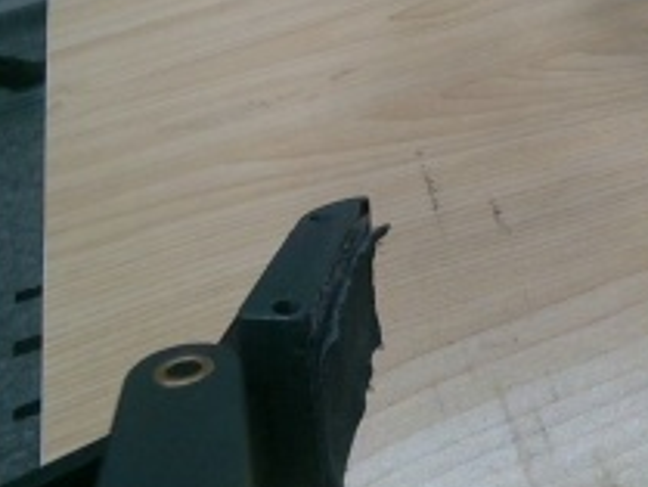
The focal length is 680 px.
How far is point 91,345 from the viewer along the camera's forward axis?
26.0 centimetres

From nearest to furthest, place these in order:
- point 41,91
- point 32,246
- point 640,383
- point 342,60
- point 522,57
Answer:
point 640,383, point 522,57, point 342,60, point 32,246, point 41,91

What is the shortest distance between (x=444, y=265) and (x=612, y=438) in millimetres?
81

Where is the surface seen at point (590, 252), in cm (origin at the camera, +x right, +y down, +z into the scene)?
(9.3, 0.4, 22.5)

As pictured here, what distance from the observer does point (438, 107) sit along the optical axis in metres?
0.275

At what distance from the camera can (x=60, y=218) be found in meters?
0.295

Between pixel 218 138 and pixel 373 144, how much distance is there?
0.222 feet

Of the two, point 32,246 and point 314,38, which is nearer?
point 314,38

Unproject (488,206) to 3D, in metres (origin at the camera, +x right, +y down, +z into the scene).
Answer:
(0.061, -0.014, 0.245)

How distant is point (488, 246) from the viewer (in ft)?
0.778

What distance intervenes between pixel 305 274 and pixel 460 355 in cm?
14.8

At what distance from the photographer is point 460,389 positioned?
0.215 m

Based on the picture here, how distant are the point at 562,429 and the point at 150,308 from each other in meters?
0.151

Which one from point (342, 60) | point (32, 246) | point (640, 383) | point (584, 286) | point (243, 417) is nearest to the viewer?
point (243, 417)

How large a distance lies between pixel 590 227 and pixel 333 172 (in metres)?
0.103

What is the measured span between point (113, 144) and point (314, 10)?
10.9cm

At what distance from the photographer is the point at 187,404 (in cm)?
6.9

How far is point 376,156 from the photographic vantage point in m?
0.270

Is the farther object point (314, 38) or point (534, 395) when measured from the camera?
point (314, 38)

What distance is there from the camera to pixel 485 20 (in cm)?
29.3

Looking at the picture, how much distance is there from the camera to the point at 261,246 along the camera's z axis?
0.863 feet

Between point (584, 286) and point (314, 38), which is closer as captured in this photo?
point (584, 286)

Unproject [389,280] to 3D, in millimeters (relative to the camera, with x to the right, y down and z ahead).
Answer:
(24, 13, 241)
